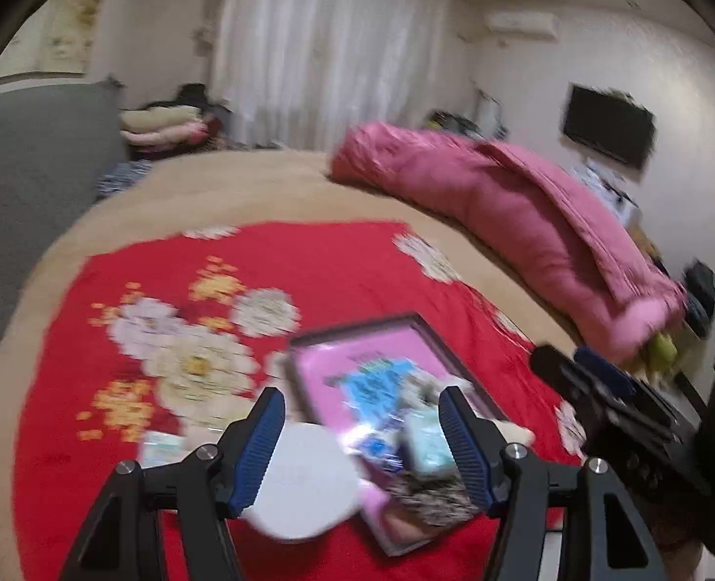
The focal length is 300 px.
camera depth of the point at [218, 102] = 204 centimeters.
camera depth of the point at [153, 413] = 29 centimeters.
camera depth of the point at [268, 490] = 17 centimeters.
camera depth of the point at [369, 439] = 29 centimeters.
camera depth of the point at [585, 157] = 172 centimeters.
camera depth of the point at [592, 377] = 11 centimeters.
